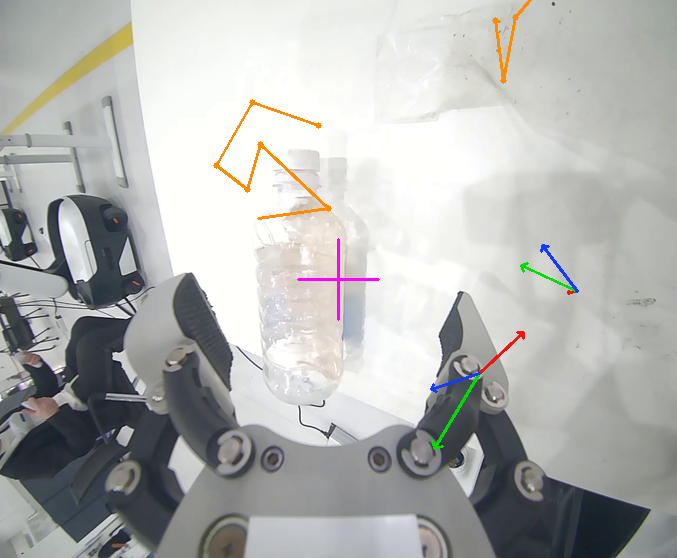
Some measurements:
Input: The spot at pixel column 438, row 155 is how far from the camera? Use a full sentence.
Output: The distance between the lens and the spot at pixel column 438, row 155 is 0.146 metres.
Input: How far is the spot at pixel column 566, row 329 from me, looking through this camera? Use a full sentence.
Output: The distance between the lens and the spot at pixel column 566, row 329 is 0.140 metres.
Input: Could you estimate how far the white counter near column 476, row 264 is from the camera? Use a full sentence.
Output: The range from the camera to the white counter near column 476, row 264 is 0.154 metres.
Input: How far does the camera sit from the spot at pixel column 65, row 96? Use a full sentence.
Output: The camera's distance to the spot at pixel column 65, row 96 comes out to 1.476 metres.
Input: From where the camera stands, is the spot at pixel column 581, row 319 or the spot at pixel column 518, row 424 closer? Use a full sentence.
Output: Checking the spot at pixel column 581, row 319 against the spot at pixel column 518, row 424, the one with less depth is the spot at pixel column 581, row 319.
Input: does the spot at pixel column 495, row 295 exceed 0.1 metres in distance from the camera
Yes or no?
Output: yes
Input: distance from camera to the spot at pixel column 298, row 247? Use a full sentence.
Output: From where the picture was taken, the spot at pixel column 298, row 247 is about 0.161 metres away.
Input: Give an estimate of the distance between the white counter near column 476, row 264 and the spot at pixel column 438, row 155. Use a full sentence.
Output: The white counter near column 476, row 264 and the spot at pixel column 438, row 155 are 0.070 metres apart.
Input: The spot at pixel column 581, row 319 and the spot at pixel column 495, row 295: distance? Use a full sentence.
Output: The straight-line distance between the spot at pixel column 581, row 319 and the spot at pixel column 495, row 295 is 0.046 metres.
